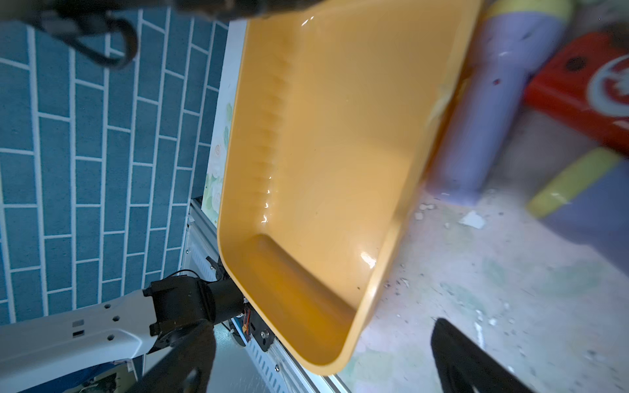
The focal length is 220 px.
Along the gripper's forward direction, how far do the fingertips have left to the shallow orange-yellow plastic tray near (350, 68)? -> 22.8 centimetres
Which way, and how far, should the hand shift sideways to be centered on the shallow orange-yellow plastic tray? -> 3.6 centimetres to the right
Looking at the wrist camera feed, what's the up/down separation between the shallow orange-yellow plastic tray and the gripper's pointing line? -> 10.4 centimetres up
